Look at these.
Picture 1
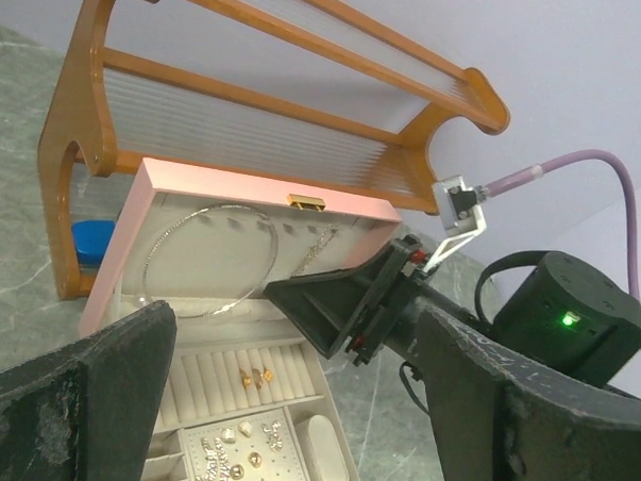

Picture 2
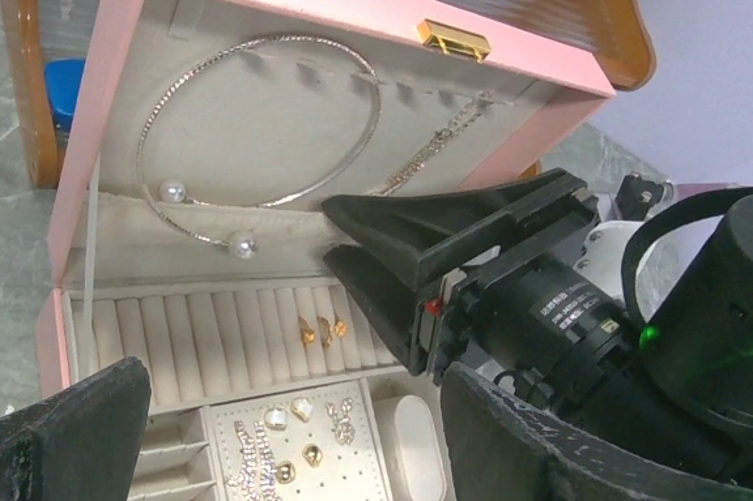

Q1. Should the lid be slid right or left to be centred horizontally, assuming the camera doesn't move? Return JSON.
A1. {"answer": "right"}

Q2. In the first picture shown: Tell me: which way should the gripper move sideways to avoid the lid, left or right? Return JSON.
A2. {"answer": "right"}

